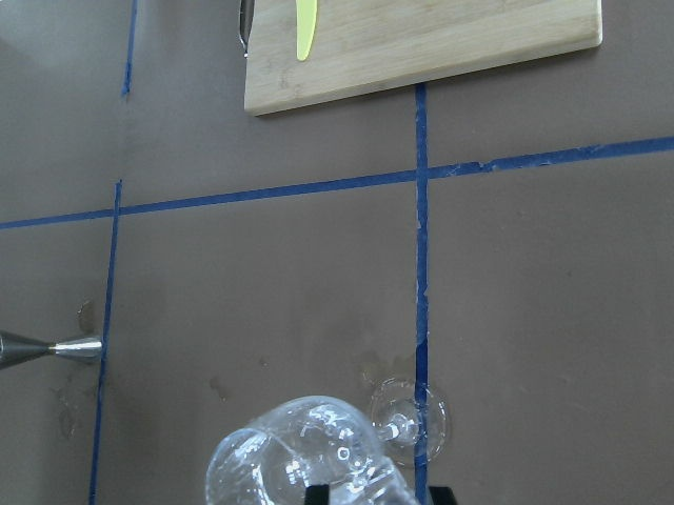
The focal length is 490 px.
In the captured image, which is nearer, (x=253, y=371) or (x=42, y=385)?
(x=253, y=371)

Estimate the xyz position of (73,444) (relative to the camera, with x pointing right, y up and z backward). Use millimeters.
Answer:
(-325, -238, -595)

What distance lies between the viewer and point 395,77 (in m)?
0.429

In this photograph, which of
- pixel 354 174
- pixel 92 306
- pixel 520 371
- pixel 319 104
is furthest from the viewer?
pixel 92 306

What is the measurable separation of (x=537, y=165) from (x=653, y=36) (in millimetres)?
119

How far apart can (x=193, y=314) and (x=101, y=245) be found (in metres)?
0.186

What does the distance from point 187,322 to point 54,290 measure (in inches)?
9.95

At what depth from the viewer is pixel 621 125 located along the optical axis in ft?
1.155

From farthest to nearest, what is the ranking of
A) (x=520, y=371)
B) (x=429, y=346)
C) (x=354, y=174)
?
(x=354, y=174) > (x=429, y=346) > (x=520, y=371)

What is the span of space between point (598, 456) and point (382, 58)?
14.11 inches

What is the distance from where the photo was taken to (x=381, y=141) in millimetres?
445

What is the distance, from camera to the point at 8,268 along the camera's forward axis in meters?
0.717

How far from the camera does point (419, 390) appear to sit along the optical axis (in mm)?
397

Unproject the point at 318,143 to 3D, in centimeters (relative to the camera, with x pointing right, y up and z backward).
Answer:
(-1.9, 10.6, -47.9)

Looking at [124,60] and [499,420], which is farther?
[124,60]

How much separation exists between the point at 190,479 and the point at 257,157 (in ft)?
1.118

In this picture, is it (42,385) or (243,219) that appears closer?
(243,219)

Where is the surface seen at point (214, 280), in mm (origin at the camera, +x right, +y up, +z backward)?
(-132, -32, -520)

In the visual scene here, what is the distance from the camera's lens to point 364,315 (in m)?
0.430

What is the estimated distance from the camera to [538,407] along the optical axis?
1.161 ft

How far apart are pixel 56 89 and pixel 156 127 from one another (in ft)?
0.801

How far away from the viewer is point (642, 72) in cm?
35.0

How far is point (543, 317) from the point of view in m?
0.360
